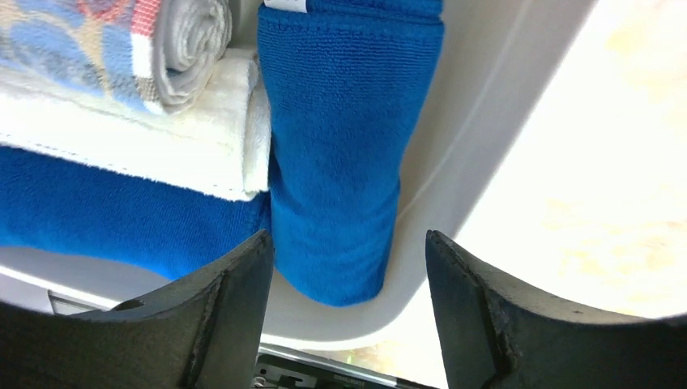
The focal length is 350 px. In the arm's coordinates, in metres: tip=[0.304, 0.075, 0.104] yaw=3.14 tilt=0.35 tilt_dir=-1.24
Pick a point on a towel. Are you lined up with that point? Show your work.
Towel: at (130, 50)
Going straight down, the gripper lands at: (354, 215)
Offset right in the picture ~ -0.075 m
Offset up in the picture ~ 0.074 m
Picture right, in the arm's axes = (cos(yaw), sin(yaw)) = (cos(3.14), sin(3.14)) = (-1.000, 0.002)
Picture up, in the arm's axes = (-sin(yaw), cos(yaw)) = (-0.002, -1.000)
Move = offset right * picture right + offset up * picture up = -0.075 * (-1.000, 0.002) + 0.074 * (-0.002, -1.000) = (0.075, -0.074) m
Goal = tip + move = (0.304, 0.075) + (0.075, -0.074) = (0.379, 0.001) m
Length of the move = sqrt(0.075**2 + (-0.074)**2) = 0.105 m
Lined up (within 0.02 m)? 0.105 >= 0.02, so no
